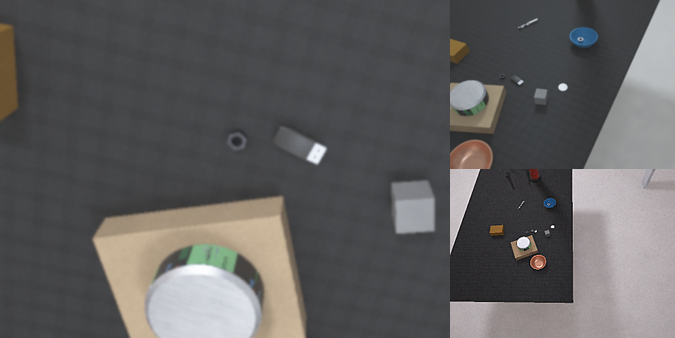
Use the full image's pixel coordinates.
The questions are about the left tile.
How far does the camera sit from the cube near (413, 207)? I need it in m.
0.399 m
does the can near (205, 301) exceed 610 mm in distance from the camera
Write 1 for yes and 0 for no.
0
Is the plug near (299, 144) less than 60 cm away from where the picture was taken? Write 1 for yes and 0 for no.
1
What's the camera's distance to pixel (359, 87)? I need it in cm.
39.5 cm
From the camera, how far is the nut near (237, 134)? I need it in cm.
41.8 cm
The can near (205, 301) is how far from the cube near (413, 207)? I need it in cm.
16.4 cm
